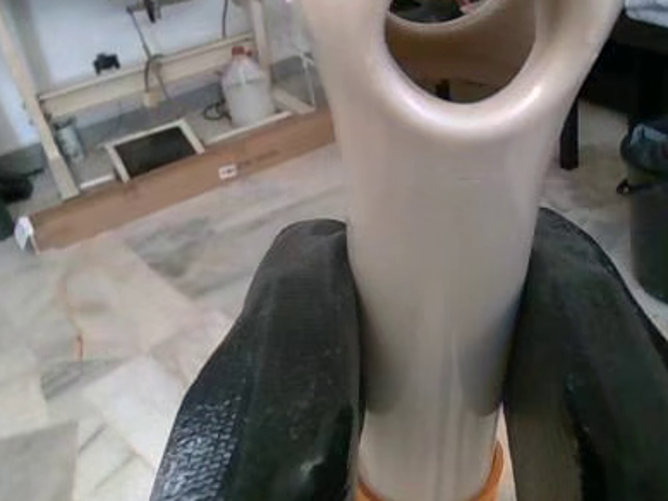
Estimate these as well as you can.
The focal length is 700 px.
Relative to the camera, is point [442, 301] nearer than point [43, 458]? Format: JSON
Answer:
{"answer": true}
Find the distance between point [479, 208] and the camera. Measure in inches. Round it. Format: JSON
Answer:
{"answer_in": 3}
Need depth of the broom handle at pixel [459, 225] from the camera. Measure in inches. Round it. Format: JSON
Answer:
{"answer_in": 3}
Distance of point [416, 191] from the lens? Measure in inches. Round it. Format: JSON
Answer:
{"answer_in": 3}
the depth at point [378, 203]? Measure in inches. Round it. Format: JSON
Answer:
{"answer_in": 3}
